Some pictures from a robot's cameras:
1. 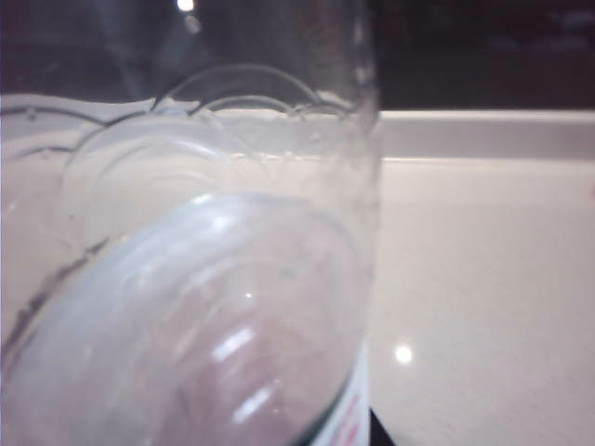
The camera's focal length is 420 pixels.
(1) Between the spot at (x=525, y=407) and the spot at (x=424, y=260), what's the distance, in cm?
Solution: ~13.3 centimetres
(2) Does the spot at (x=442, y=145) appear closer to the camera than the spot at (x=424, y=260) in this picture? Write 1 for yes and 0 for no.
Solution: 0
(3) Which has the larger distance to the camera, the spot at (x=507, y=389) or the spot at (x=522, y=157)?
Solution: Farther: the spot at (x=522, y=157)
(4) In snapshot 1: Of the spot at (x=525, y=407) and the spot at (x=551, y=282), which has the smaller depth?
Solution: The spot at (x=525, y=407), by the look of it.
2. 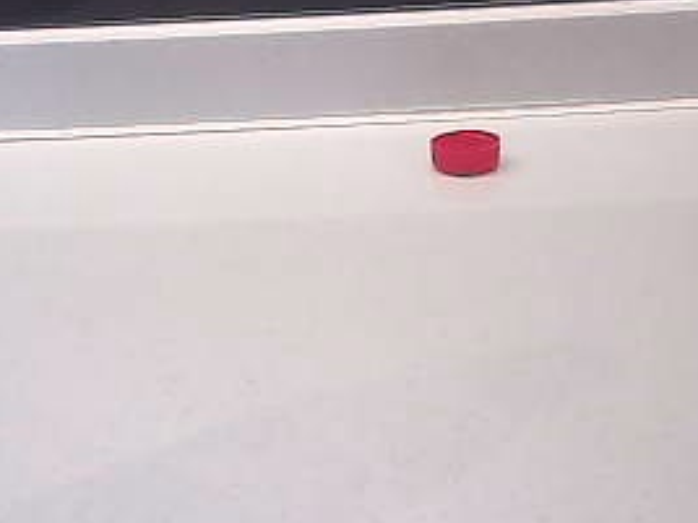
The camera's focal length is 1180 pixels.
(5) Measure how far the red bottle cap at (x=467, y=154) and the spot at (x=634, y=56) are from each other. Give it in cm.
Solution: Estimated: 13.3 centimetres.
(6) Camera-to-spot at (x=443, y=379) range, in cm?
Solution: Close to 38.2 centimetres.
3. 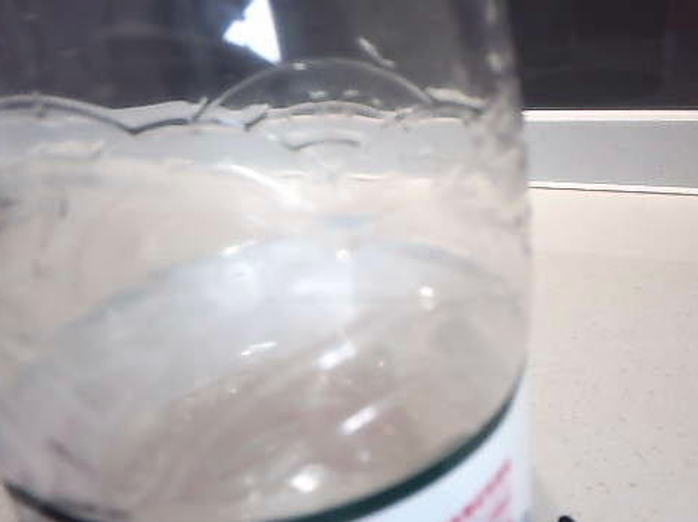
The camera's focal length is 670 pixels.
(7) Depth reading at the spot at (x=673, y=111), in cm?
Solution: Approximately 47.6 centimetres.
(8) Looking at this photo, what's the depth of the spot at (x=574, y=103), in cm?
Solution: About 50.8 centimetres.
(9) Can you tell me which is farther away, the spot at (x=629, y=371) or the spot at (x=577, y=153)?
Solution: I think the spot at (x=577, y=153).
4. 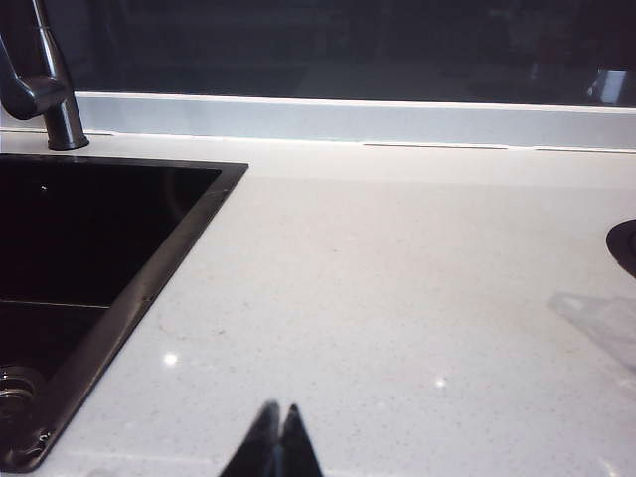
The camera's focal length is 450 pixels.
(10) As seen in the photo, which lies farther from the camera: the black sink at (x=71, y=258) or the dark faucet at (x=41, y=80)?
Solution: The dark faucet.
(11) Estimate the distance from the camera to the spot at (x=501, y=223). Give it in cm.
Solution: I'd say 42.0 centimetres.
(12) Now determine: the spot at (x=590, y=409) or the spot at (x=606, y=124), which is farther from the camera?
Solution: That's the spot at (x=606, y=124).
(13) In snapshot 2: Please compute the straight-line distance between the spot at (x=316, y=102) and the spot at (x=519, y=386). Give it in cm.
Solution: My estimate is 30.7 centimetres.
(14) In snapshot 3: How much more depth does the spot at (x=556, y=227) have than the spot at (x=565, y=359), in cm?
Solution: 14.8 centimetres.
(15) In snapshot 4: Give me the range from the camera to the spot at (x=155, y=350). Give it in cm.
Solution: The spot at (x=155, y=350) sits about 26.7 centimetres away.
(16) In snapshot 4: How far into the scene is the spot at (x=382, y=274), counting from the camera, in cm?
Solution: Estimated at 34.0 centimetres.
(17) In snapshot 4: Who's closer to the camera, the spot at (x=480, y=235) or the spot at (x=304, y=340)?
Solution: Looks like the spot at (x=304, y=340).
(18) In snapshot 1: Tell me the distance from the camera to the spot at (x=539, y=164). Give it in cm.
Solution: I'd estimate 47.2 centimetres.
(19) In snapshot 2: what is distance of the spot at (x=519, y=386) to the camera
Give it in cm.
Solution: 37.5 centimetres or so.
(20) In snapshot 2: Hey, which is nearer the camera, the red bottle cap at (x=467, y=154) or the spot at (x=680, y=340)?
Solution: The closer one is the spot at (x=680, y=340).
